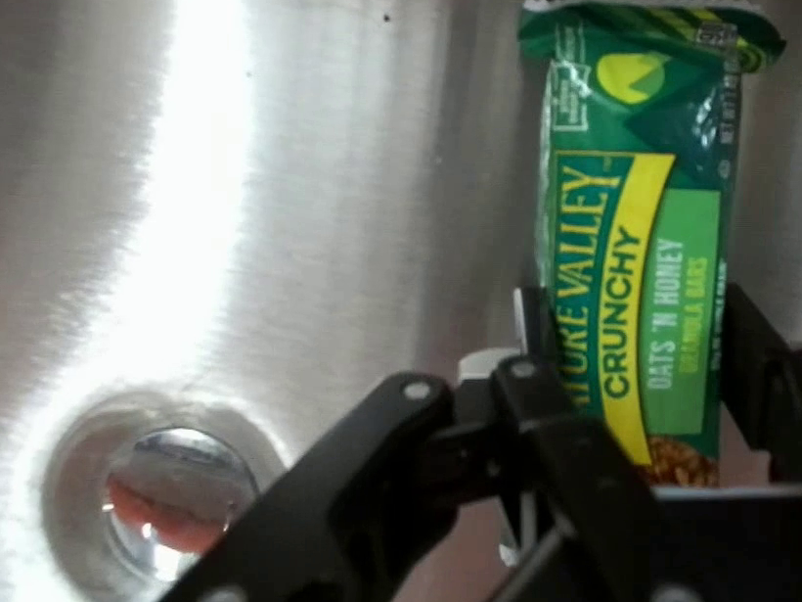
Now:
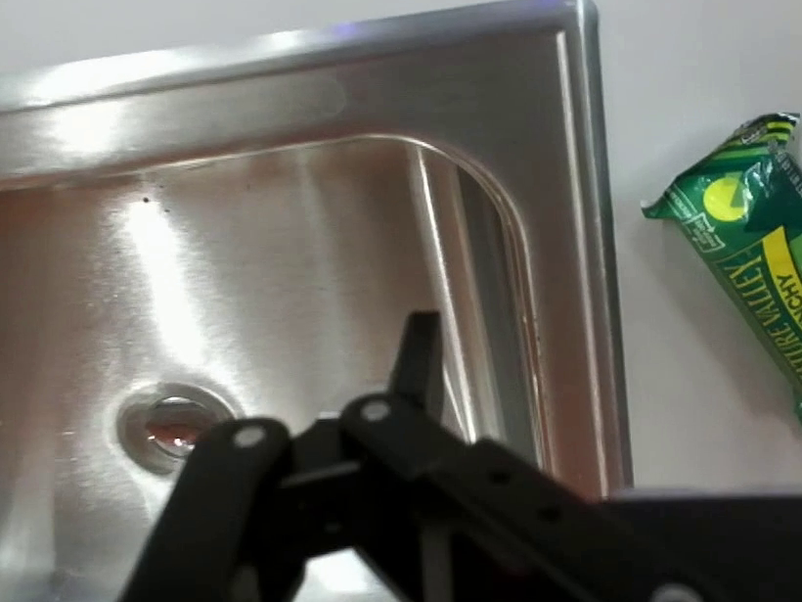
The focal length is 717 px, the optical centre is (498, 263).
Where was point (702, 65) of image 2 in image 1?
out of view
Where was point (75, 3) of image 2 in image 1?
out of view
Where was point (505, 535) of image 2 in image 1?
on the gripper
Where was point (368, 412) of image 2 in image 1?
on the gripper
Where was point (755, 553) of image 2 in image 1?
on the gripper
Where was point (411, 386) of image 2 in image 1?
on the gripper
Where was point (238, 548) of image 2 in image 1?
on the gripper
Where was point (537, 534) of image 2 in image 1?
on the gripper
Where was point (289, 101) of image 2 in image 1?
out of view
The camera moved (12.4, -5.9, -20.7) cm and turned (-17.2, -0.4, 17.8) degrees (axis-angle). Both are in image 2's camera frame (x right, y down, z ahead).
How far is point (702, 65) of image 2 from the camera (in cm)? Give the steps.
Match in image 1: out of view, so can't triangulate
Depth by eye ≈ 24.3 cm
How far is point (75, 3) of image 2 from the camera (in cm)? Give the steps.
Match in image 1: out of view, so can't triangulate
Depth by eye ≈ 21.7 cm
